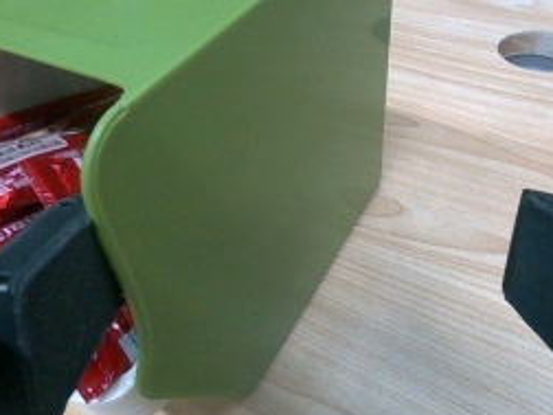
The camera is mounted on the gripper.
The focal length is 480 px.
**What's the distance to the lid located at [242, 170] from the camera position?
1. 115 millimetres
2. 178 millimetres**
1.

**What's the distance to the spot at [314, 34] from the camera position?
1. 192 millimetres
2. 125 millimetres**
2.

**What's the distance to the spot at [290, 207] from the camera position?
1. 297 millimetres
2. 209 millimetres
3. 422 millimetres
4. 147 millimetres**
4.

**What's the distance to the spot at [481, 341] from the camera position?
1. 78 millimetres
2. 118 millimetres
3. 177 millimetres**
3.

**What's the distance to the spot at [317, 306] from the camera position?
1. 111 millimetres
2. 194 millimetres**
2.

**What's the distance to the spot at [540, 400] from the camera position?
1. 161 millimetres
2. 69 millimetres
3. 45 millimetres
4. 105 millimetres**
1.

